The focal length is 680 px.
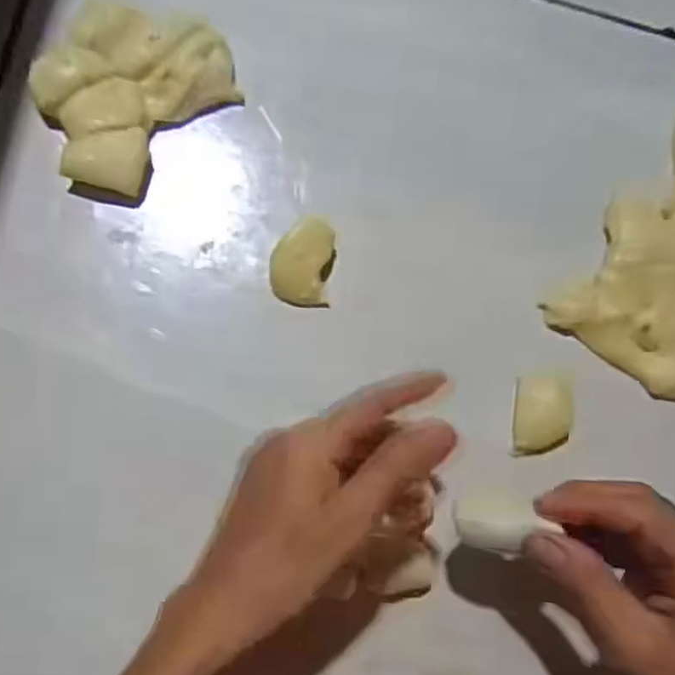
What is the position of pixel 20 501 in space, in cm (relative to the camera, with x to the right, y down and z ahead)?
(-23.2, 12.3, 46.0)

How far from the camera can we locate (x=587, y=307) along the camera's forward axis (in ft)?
1.354

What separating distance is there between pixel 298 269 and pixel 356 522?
0.538 feet

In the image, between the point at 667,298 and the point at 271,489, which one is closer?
the point at 271,489

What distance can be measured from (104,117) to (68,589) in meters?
0.340

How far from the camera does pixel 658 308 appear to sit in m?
0.417

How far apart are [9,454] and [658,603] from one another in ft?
1.330

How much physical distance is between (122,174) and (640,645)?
0.360 meters

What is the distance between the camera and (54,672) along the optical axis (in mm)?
470

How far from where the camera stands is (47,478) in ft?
1.571

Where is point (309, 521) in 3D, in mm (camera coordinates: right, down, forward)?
(-14, 82, 279)

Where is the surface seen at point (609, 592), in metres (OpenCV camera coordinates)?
(0.115, 0.113, 0.287)

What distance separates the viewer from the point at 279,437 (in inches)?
11.51

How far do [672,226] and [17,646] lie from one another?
0.517 meters

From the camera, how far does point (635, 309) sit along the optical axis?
0.414 meters

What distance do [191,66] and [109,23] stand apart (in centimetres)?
5.5

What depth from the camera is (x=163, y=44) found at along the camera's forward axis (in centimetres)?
41.0

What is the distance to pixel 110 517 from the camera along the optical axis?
1.703 feet

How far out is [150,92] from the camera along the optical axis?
409 millimetres
